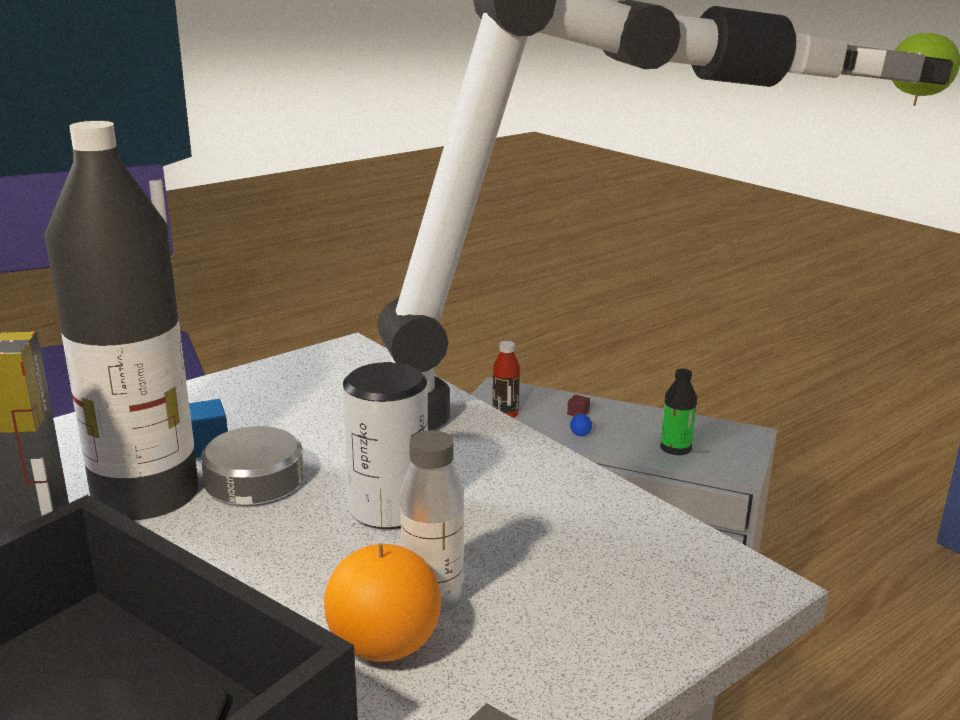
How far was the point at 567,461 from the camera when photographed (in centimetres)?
90.8

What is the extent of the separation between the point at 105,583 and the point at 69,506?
0.062 m

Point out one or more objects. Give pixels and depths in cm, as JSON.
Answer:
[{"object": "can", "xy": [381, 437], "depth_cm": 76.6}]

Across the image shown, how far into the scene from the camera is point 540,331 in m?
3.564

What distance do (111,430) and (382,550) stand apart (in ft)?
0.883

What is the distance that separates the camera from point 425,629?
0.643m

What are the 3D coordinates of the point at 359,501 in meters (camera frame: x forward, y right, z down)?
(0.799, -0.096, 0.113)

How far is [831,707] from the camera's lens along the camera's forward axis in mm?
1886

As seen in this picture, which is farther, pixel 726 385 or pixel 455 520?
pixel 726 385

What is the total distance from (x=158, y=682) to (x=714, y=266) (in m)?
3.849

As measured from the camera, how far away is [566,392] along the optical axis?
2.108 meters

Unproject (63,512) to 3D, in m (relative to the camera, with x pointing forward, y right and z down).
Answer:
(0.687, -0.287, 0.105)

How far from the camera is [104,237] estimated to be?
720mm

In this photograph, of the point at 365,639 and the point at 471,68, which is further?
the point at 471,68

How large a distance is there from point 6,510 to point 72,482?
16.7 cm

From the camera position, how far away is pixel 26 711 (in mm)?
604

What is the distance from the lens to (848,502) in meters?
2.547

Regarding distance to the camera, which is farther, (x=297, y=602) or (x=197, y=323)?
(x=197, y=323)
